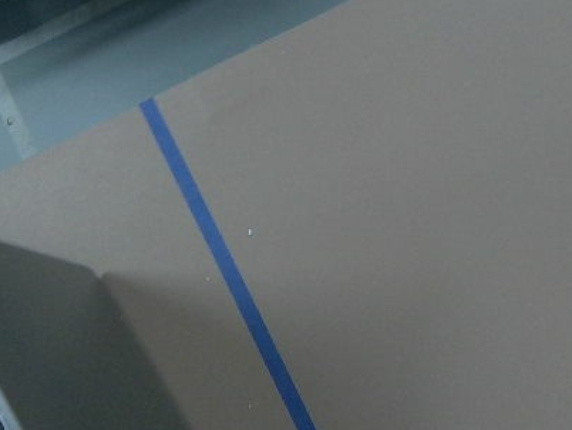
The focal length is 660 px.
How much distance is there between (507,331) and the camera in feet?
1.27

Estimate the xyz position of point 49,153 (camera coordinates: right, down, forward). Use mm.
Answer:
(-146, -39, 422)

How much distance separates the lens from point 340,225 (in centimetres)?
40.1

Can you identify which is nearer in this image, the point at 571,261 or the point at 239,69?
the point at 571,261

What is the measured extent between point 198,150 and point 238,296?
93mm

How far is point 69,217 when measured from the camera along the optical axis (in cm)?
41.8

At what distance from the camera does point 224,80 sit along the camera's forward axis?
41.6 cm

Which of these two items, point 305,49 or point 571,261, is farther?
point 305,49

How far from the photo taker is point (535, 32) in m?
0.40

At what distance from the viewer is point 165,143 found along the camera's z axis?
41.6cm

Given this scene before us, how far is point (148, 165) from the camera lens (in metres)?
0.42

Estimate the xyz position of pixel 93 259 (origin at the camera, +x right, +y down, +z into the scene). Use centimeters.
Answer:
(-11.7, 2.7, 41.4)

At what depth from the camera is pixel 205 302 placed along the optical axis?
1.328 feet

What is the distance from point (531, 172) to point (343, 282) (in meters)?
0.13

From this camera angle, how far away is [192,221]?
0.41 meters

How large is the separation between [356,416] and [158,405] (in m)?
0.11

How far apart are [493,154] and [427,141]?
0.134ft

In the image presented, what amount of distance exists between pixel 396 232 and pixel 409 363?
3.06 inches

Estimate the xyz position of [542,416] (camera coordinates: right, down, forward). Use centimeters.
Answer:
(15.0, 11.8, 38.1)

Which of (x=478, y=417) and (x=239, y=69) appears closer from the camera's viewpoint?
(x=478, y=417)

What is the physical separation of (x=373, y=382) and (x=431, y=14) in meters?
0.23
